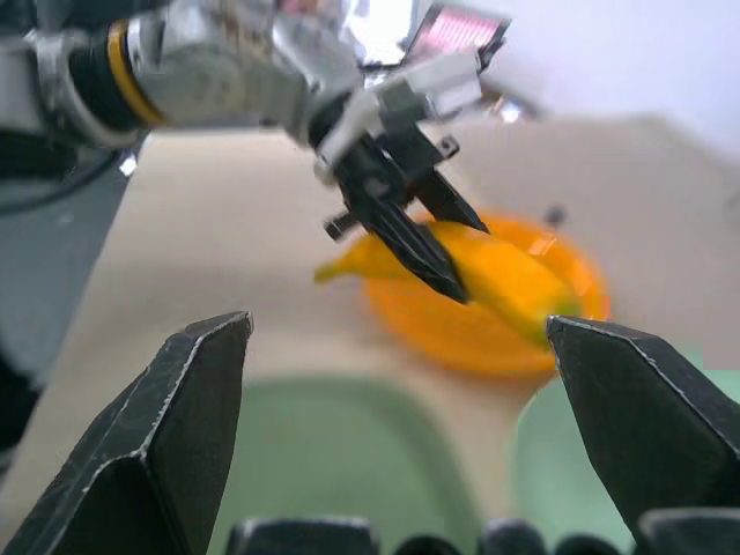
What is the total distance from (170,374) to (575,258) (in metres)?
0.370

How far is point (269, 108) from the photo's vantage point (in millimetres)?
275

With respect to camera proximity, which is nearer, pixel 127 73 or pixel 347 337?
pixel 127 73

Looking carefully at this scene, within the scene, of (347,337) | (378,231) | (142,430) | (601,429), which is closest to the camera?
(142,430)

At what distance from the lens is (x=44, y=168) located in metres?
0.300

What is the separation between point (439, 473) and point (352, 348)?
0.106m

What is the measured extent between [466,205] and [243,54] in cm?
15.6

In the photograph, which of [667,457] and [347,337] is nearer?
[667,457]

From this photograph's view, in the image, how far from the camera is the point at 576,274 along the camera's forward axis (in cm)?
36.8

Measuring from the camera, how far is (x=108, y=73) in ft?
0.856

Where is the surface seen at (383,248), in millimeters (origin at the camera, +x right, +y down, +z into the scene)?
(11, -17, 276)

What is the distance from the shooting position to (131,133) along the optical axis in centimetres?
29.8

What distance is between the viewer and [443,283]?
0.241 meters

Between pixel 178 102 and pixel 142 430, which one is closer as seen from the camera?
pixel 142 430

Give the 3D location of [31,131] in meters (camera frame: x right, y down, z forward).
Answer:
(-0.202, -0.088, 0.274)

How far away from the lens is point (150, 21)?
0.256 metres

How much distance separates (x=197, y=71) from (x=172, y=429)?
0.250 metres

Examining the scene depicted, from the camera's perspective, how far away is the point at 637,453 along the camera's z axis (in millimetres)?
73

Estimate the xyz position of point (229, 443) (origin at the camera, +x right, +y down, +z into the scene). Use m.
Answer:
(-0.025, 0.030, 0.083)

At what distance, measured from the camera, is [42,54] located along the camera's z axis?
0.266 meters

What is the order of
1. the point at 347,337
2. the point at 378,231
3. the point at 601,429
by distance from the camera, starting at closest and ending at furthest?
the point at 601,429
the point at 378,231
the point at 347,337

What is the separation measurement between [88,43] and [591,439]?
320 millimetres

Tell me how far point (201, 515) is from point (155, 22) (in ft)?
0.898
